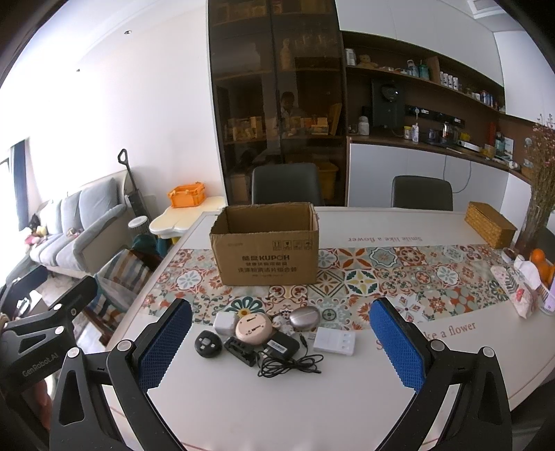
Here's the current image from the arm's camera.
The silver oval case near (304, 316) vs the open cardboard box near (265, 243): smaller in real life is the silver oval case.
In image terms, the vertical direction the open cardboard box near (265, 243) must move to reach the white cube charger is down.
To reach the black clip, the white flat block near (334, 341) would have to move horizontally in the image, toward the left.
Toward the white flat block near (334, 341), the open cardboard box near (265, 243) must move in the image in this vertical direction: down.
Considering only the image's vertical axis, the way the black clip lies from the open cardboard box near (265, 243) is down.
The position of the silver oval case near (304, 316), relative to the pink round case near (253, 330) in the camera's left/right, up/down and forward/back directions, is 96mm right, 16mm up and 29mm forward.
